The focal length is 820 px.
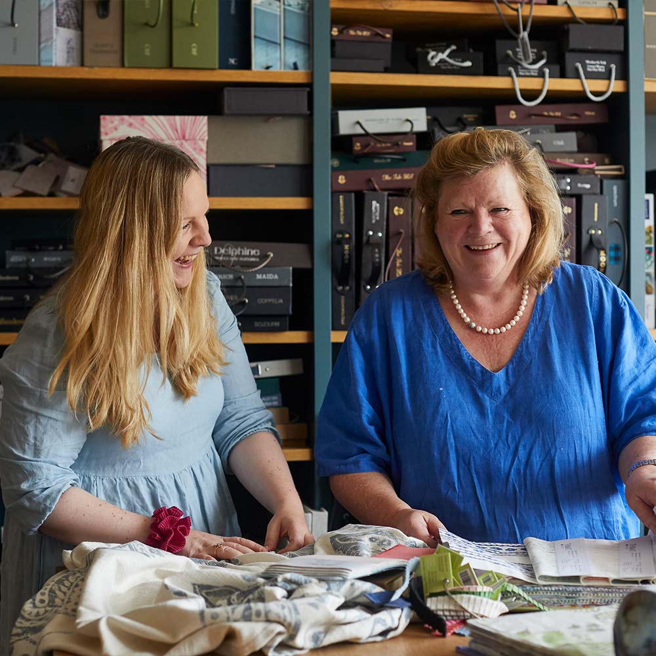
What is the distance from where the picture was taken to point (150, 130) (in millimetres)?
2303

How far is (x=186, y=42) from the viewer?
2.28 meters

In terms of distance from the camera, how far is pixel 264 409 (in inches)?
69.0

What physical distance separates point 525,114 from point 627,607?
2002 mm

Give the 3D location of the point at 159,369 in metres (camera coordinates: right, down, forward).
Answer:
(-0.31, 0.08, 1.53)

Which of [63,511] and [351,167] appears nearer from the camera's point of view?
[63,511]

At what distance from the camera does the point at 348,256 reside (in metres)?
2.37

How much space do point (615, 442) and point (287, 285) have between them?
44.7 inches

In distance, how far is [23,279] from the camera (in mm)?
2316

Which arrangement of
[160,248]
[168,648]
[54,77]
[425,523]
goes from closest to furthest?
[168,648] → [425,523] → [160,248] → [54,77]

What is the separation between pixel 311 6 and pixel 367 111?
0.33m

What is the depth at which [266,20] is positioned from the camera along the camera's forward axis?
2303mm

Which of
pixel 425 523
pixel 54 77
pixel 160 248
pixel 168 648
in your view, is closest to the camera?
pixel 168 648

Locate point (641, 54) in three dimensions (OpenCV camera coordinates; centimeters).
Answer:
(94, -82, 245)

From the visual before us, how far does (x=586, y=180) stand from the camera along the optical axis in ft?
7.98

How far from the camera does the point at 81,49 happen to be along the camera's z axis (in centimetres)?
229

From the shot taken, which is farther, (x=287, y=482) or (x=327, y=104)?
(x=327, y=104)

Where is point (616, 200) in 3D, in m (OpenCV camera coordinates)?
(0.86, -0.38, 2.45)

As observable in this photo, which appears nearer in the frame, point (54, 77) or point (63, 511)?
point (63, 511)

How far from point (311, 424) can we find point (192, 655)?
162 centimetres

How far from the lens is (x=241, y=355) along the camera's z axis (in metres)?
1.75

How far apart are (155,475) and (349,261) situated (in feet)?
3.42

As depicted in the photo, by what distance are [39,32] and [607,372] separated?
5.75 ft
